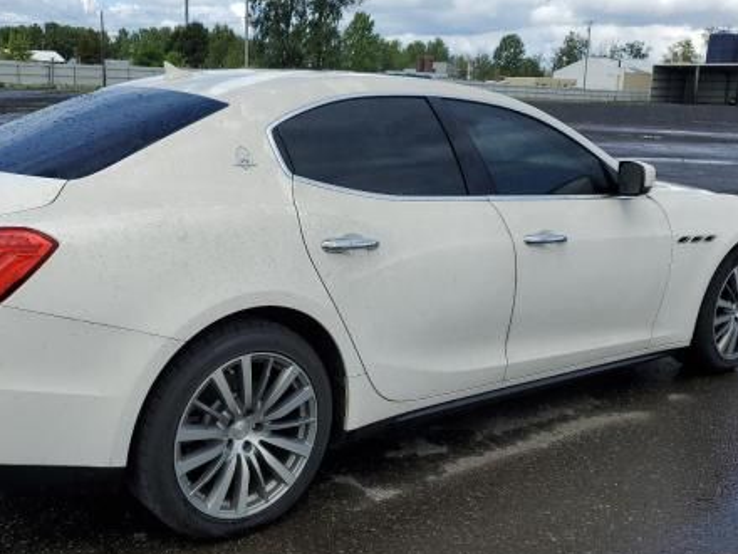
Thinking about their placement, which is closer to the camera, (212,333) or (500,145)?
(212,333)

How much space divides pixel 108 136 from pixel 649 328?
283cm

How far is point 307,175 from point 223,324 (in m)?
0.67

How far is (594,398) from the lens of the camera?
4873 millimetres

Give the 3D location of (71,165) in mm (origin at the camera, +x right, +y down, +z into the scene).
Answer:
(-994, -373, 3015)

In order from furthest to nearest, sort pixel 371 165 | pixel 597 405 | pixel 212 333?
pixel 597 405
pixel 371 165
pixel 212 333

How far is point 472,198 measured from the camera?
151 inches

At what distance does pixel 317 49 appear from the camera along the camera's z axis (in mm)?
79675

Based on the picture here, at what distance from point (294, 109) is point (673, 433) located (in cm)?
238

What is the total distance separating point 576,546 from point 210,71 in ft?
8.15

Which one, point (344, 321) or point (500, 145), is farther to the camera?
point (500, 145)

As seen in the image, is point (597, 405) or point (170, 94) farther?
point (597, 405)

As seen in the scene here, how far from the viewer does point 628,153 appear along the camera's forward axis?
64.4 feet

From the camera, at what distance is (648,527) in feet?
11.4

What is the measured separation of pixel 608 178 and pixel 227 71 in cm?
188

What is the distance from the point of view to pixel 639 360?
15.5 feet

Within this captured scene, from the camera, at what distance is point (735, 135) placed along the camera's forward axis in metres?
31.3

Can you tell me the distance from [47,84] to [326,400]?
210 ft

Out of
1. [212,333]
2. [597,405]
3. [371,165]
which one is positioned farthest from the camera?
[597,405]

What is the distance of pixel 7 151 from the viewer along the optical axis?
10.8 ft

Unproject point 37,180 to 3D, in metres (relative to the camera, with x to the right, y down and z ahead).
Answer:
(-1.07, -0.31, 2.92)

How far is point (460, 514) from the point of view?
3490mm

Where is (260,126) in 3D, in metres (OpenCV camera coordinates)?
(-0.39, -0.55, 3.33)
